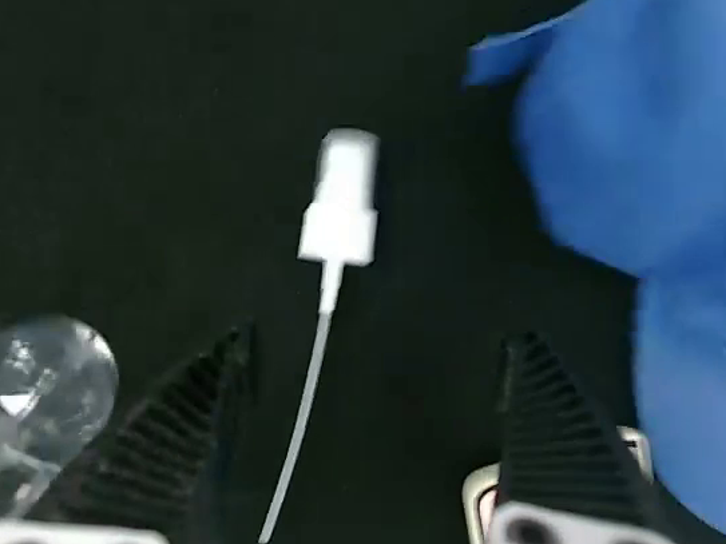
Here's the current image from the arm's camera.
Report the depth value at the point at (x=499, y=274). approx. 223 mm
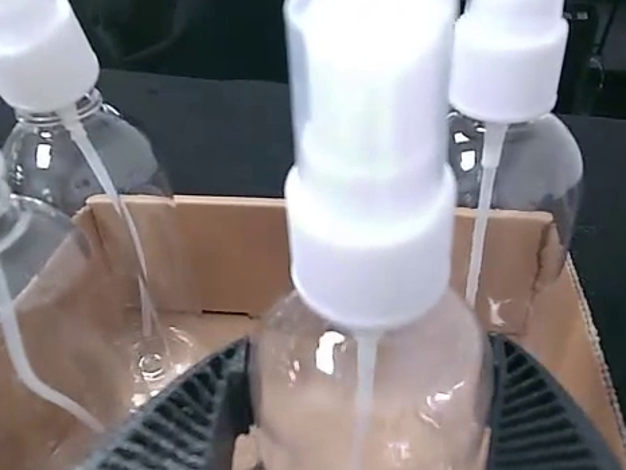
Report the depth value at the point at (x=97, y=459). approx. 91 mm
